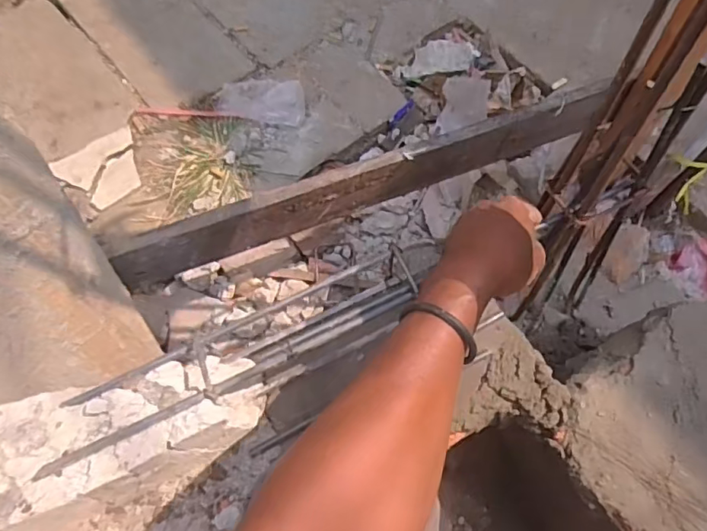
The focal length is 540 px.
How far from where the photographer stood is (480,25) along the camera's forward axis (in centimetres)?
97.5

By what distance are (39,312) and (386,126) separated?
0.582 metres

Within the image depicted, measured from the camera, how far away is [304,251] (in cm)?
80.7

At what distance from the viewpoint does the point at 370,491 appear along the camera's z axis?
28.2 centimetres

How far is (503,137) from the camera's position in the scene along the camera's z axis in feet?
2.156

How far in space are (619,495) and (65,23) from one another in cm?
108.9

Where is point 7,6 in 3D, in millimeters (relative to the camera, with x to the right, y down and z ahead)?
(-603, -454, 1011)

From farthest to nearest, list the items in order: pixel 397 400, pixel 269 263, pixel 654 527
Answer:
1. pixel 269 263
2. pixel 654 527
3. pixel 397 400

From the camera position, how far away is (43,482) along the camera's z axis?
15.53 inches

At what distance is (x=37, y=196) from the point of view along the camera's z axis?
18.34 inches

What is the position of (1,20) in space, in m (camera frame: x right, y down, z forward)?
(-0.604, -0.421, 0.993)

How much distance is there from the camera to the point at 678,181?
2.529ft

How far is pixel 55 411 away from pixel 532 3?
3.277 ft

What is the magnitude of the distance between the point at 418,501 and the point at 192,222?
15.63 inches

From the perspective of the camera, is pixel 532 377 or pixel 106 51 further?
pixel 106 51

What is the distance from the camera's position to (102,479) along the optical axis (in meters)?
0.400

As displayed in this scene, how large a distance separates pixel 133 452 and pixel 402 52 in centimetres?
80.6

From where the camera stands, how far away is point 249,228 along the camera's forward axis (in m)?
0.628

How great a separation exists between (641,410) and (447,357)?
0.264m

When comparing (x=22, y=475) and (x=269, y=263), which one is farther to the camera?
(x=269, y=263)

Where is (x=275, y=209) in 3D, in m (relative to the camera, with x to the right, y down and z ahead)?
(-0.085, -0.062, 0.613)

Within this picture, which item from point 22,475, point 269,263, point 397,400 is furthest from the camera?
point 269,263

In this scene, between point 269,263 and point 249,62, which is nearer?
point 269,263
